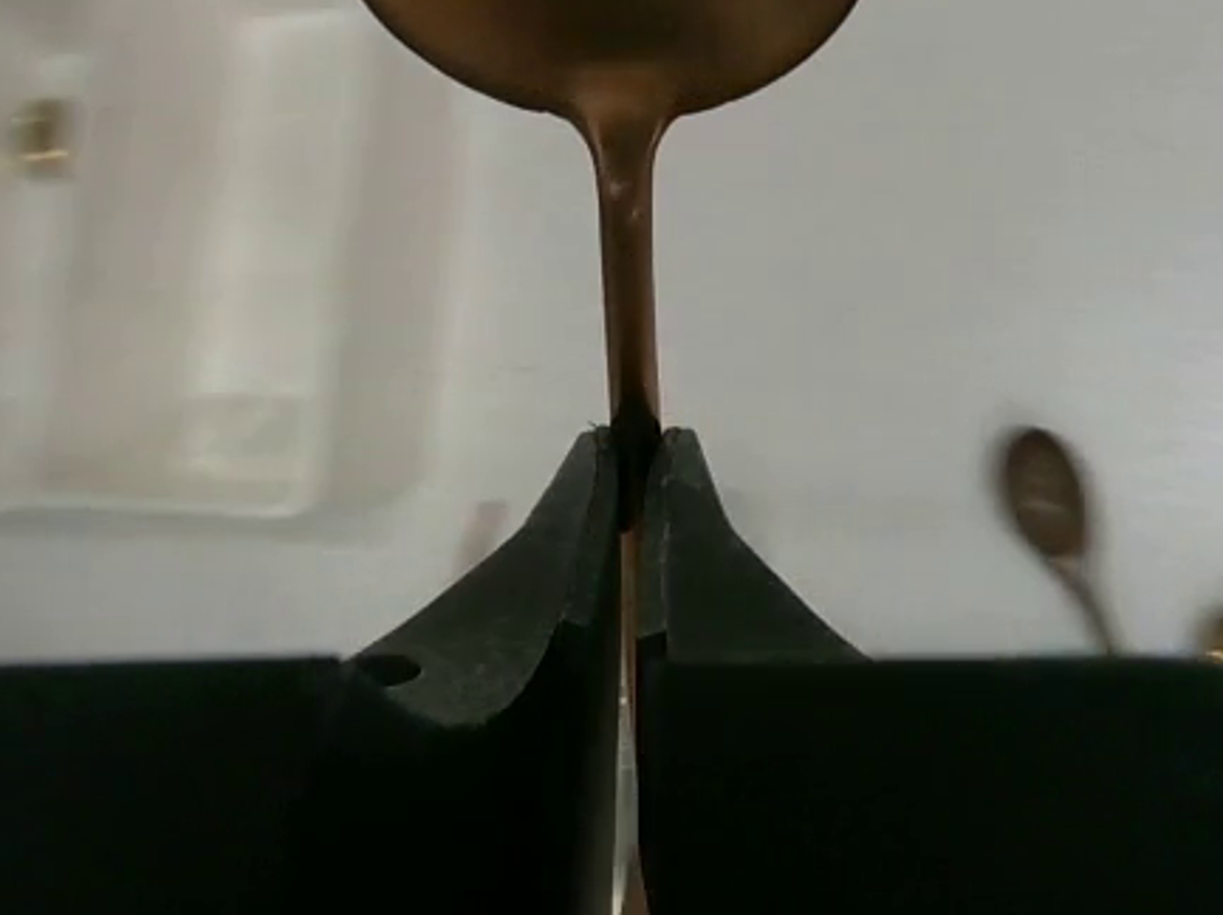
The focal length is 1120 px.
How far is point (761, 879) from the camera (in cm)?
3.0
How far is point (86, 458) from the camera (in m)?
0.47
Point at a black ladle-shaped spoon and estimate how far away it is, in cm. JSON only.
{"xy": [1037, 473], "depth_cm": 40.0}
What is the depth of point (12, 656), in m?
0.55
